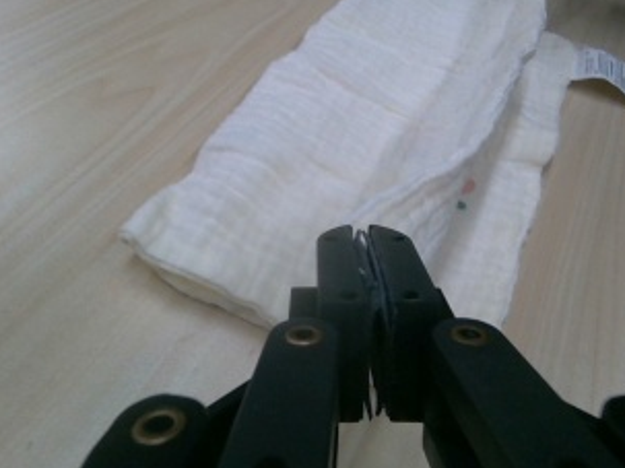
what depth is the surface at x=409, y=314 at
[centimetres]
Answer:
7.6 cm
distance from camera to the surface at x=454, y=91 in centimetres?
Answer:
23.9 cm
Compared to the surface at x=382, y=310, how much farther from the lens is the surface at x=108, y=341 in centimetres?
Answer:
6.3 cm
